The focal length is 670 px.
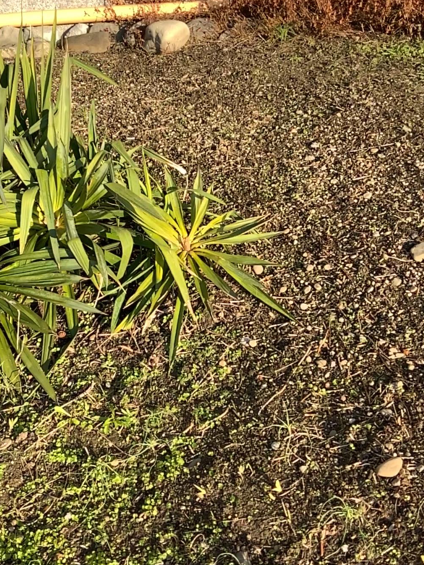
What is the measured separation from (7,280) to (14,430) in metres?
0.49

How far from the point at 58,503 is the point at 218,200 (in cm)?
144

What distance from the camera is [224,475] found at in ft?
5.42

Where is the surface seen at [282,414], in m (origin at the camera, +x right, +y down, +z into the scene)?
(0.18, 0.35, 1.79)

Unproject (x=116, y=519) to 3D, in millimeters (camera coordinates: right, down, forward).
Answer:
(-224, 556, 1593)

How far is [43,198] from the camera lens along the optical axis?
2209mm

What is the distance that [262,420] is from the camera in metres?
1.78

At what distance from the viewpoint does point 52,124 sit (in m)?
2.25

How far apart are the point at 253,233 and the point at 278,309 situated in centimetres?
33

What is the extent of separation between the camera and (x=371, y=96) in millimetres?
3730

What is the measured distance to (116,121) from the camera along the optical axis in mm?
3636

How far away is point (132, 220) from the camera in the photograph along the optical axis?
2273 mm

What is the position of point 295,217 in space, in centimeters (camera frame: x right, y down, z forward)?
(33, -26, 266)

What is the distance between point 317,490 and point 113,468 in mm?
509

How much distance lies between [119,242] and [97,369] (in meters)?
0.44

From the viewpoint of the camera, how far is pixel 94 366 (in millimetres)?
2013

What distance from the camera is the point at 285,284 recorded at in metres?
2.27

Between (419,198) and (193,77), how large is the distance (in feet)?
6.70
